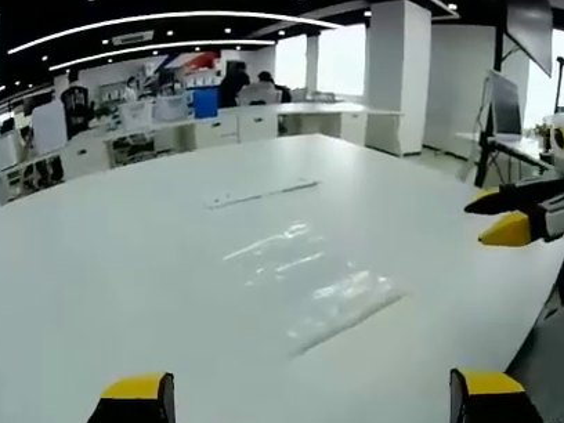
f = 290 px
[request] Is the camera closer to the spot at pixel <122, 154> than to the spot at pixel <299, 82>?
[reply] yes
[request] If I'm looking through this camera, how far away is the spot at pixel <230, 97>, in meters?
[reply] 4.41
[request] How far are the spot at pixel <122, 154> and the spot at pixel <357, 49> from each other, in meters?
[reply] 4.36
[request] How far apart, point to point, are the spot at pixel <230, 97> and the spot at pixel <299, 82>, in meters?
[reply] 2.23
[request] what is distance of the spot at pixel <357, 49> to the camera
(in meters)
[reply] 4.64
